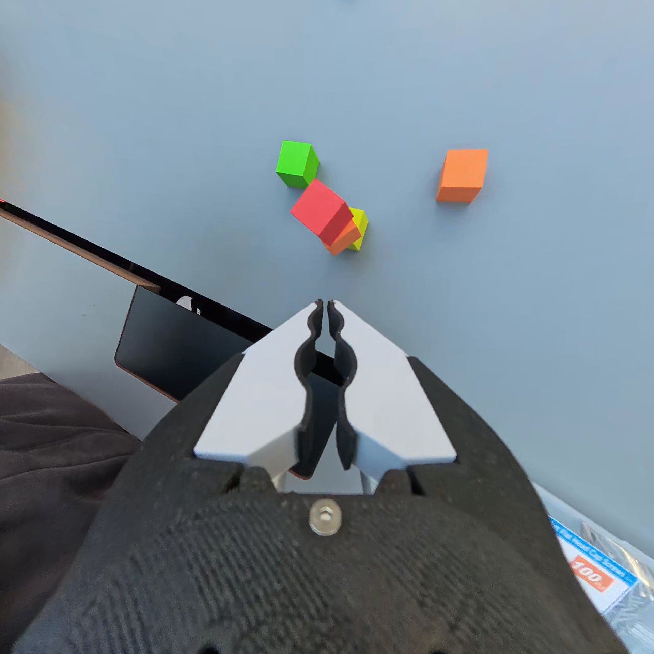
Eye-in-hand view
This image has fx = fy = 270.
<question>What's the depth of the spot at pixel [539, 345] in this frame, in millimeters? Number only.</question>
<answer>199</answer>
<question>distance camera the spot at pixel [435, 204]
Measure in millimeters. Number only.</question>
<answer>216</answer>
<question>Give the depth of the spot at pixel [458, 183] relative to the camera. Measure in millimeters. Number only.</question>
<answer>188</answer>
<question>Which is farther out, the spot at pixel [565, 541] or the spot at pixel [248, 45]?</question>
<answer>spot at pixel [248, 45]</answer>
